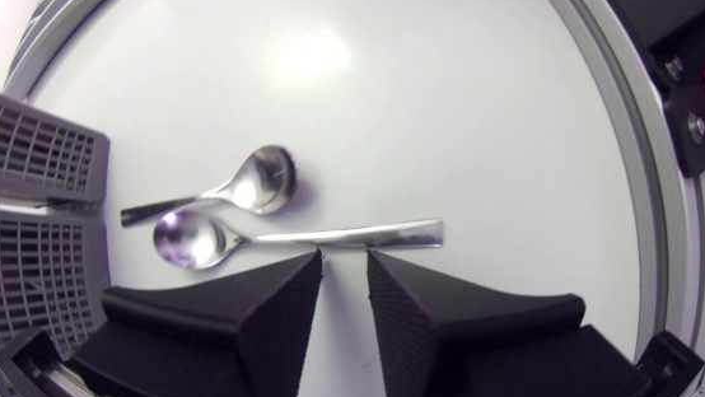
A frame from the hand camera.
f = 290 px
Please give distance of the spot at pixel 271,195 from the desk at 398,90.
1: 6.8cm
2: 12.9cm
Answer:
1: 6.8cm
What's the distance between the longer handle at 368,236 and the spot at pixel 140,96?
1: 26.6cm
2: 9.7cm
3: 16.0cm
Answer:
3: 16.0cm
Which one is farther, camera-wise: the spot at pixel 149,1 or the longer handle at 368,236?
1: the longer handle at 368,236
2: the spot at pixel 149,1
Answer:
2: the spot at pixel 149,1
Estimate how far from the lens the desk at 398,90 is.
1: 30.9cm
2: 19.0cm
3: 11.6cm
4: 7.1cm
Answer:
3: 11.6cm
